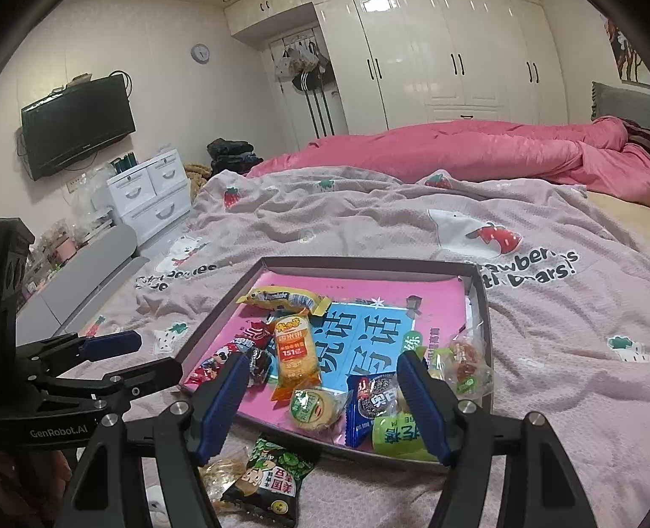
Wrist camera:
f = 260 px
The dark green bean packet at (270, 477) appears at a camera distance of 130 mm.
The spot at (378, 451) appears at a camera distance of 139 mm.
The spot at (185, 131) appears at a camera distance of 1744 mm.
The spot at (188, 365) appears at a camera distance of 253 mm.
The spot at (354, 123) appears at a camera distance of 2356 mm.
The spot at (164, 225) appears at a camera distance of 1306 mm.
